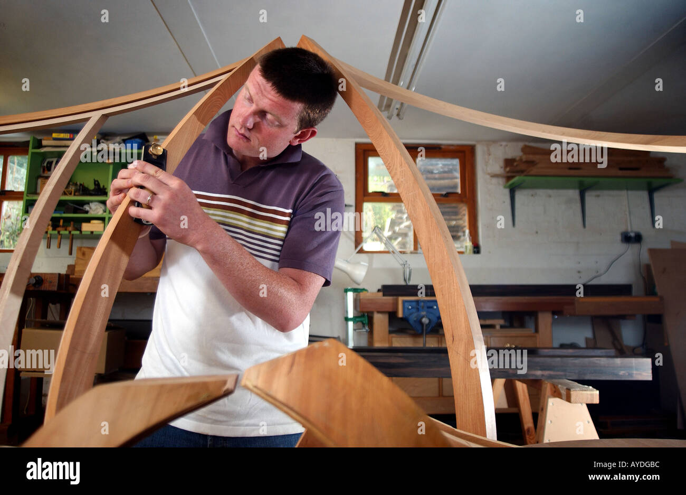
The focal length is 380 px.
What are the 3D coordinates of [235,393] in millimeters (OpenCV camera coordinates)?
(-260, 353, 928)

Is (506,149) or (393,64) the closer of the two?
(393,64)

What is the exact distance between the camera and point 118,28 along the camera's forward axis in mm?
2684

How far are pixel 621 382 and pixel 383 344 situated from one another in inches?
97.9

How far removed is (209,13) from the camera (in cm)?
257

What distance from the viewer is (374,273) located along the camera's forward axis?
14.4 ft

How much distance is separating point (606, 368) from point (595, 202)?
10.3 ft

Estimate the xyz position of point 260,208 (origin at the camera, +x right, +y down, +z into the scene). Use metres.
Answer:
(-0.22, -0.10, 1.01)

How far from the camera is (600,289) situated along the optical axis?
4.17m

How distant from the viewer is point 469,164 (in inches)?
180

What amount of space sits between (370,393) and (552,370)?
204 cm

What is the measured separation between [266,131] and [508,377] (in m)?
1.78

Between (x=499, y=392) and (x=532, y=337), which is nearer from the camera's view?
(x=499, y=392)

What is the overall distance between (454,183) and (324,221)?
154 inches

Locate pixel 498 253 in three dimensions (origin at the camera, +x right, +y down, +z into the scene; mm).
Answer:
(1783, 73, 4414)

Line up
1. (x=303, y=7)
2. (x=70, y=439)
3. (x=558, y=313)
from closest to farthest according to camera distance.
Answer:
(x=70, y=439) → (x=303, y=7) → (x=558, y=313)

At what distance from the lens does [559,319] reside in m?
4.25

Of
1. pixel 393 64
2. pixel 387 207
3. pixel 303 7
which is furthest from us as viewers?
pixel 387 207

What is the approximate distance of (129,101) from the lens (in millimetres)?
877

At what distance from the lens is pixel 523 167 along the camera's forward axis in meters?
4.11

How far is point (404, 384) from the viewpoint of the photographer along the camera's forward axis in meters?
3.47

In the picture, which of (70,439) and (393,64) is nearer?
(70,439)
